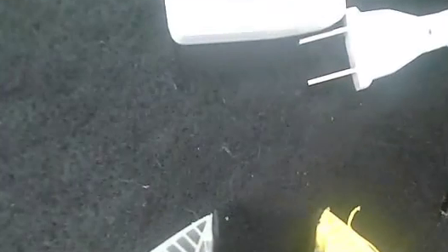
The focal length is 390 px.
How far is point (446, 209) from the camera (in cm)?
14.2
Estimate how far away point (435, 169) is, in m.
0.139
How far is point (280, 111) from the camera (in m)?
0.126
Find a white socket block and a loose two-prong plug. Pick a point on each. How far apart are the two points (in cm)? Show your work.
White socket block: pixel (250, 3), depth ≈ 10.1 cm
Loose two-prong plug: pixel (403, 32), depth ≈ 11.2 cm
Offset in the image plane ≈ 4.4 cm
Depth offset = 11.2 − 10.1 = 1.1 cm
Straight-line distance = √(offset in the image plane² + depth offset²) = √(4.4² + 1.1²) = 4.5 cm
